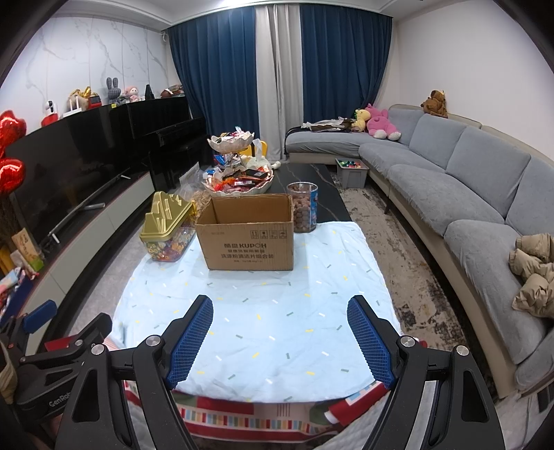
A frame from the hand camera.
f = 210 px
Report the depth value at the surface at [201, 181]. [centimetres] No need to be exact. 87 cm
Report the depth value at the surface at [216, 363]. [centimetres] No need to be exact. 35 cm
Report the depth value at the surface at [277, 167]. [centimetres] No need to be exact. 119 cm
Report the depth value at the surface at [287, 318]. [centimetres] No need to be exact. 43 cm
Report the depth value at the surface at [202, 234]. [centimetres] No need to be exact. 49 cm
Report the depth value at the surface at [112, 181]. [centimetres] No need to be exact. 141 cm
